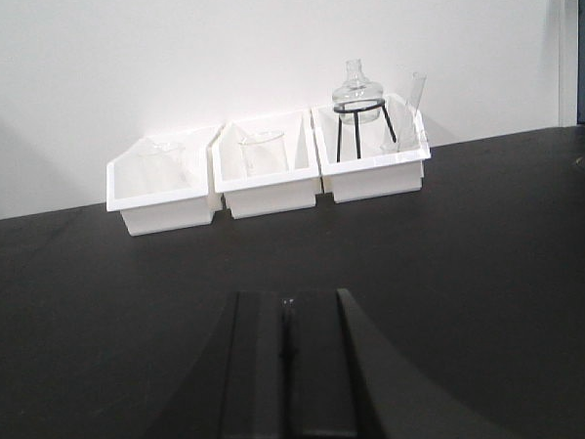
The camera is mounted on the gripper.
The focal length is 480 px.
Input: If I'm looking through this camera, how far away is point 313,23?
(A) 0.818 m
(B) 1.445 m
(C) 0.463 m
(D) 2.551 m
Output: A
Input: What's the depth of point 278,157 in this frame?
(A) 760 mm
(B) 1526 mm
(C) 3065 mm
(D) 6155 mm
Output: A
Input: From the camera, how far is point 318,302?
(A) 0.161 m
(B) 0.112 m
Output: B
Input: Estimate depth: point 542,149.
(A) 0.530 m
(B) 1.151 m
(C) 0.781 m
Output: C
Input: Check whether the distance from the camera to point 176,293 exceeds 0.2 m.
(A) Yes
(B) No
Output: A
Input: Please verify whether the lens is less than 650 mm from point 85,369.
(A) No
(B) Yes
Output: B
